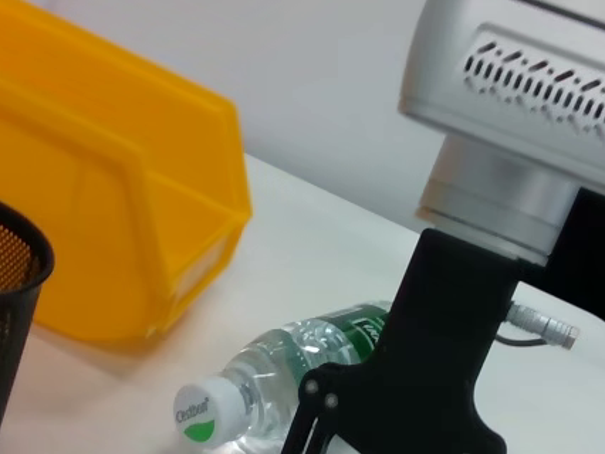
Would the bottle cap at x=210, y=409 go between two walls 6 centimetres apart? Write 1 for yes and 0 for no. 1
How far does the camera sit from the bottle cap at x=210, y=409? 39.0 centimetres from the camera.
